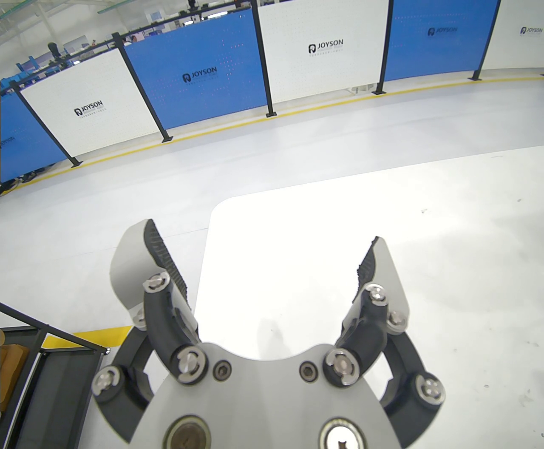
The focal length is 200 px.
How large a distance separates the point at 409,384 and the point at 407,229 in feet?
1.023

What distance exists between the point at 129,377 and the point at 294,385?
0.204 ft

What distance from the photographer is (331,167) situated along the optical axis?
1.634 metres

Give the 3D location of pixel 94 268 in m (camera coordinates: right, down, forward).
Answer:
(-1.232, 0.275, 1.421)

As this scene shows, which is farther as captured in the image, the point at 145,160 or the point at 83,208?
the point at 145,160

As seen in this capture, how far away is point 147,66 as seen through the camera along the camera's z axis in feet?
6.990

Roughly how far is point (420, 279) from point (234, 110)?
284.2 centimetres

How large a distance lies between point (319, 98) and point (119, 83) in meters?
2.402

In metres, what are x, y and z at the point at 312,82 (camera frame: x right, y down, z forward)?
(0.579, -1.800, 2.416)

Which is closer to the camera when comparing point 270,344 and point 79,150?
point 270,344

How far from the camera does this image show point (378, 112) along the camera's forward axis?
7.038 feet

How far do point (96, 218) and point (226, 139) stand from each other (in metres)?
1.582

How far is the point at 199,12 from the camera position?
1.888 m

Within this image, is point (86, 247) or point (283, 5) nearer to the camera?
point (86, 247)

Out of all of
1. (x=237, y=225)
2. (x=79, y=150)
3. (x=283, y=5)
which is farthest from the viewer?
(x=79, y=150)

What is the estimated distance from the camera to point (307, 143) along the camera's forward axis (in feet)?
6.478

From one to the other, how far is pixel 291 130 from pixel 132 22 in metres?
2.404

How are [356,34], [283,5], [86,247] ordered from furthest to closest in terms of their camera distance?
[356,34], [283,5], [86,247]

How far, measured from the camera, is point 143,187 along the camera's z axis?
2.009 metres

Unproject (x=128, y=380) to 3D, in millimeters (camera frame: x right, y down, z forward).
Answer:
(-50, 55, 70)

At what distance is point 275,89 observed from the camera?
2.442m

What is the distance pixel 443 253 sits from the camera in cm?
28.0

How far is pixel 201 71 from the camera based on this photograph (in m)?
2.215
